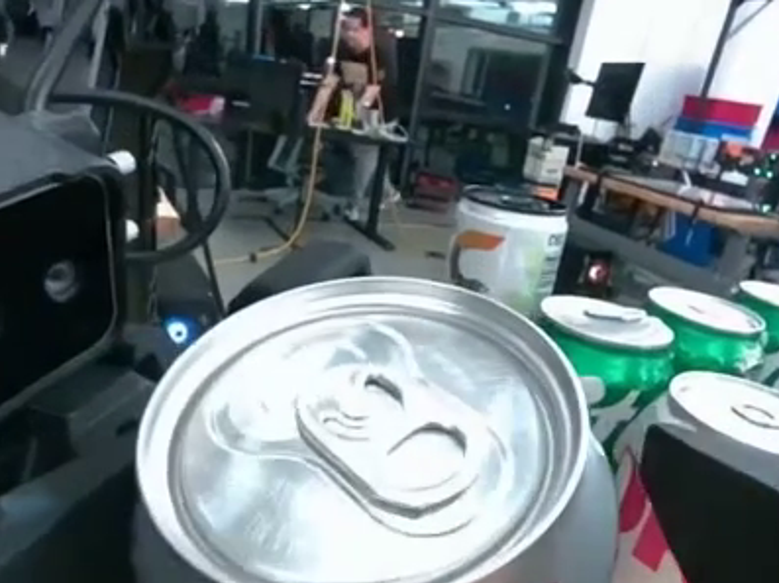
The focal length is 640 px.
Lining my fingers up with the silver cola can near 375,548 takes a sideways move of 9 mm left.
